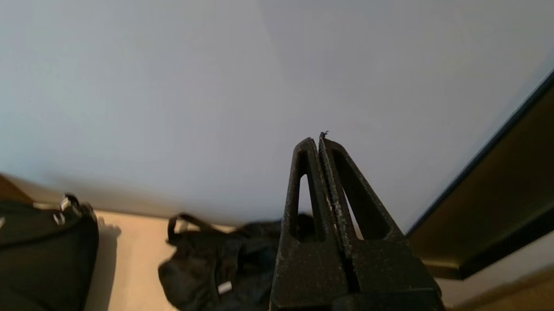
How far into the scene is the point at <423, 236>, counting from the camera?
It's 829 mm away.
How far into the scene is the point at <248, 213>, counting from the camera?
It's 774 mm away.
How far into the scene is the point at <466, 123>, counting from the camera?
It's 468 mm away.
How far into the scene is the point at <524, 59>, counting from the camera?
It's 378 mm away.
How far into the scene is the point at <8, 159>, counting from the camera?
It's 708 mm away.
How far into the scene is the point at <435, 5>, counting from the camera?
It's 342 mm away.
